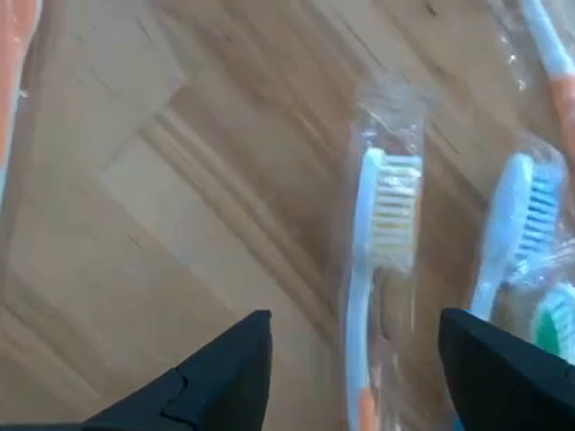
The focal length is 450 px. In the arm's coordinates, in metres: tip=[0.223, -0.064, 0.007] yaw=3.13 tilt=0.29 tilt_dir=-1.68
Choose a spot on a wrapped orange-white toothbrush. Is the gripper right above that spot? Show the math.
Wrapped orange-white toothbrush: pixel (370, 276)
Going straight down, the gripper lands at: (357, 310)
Gap right in the picture ≈ 0.003 m
Gap up in the picture ≈ 0.009 m
Picture right, in the arm's axes = (cos(yaw), sin(yaw)) = (cos(3.13), sin(3.13)) = (-1.000, 0.012)
Picture up, in the arm's axes = (-sin(yaw), cos(yaw)) = (-0.012, -1.000)
Move = gap right × picture right + gap up × picture up = 0.003 × (-1.000, 0.012) + 0.009 × (-0.012, -1.000) = (-0.003, -0.009) m
New position = tip + move = (0.223, -0.064) + (-0.003, -0.009) = (0.220, -0.073) m
Length of the move = √((-0.003)² + (-0.009)²) = 0.009 m
Lined up (within 0.02 m)? 0.009 < 0.02, so yes
